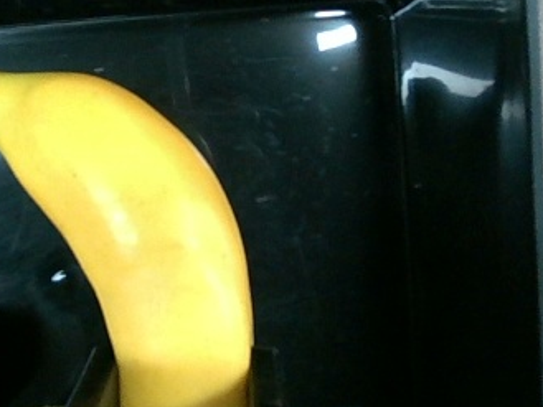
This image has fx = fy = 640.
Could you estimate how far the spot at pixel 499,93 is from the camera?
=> approximately 20.4 centimeters
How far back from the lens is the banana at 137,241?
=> approximately 13.8 centimeters
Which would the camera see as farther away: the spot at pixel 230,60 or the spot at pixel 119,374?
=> the spot at pixel 230,60
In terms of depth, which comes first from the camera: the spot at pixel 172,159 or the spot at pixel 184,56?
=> the spot at pixel 172,159
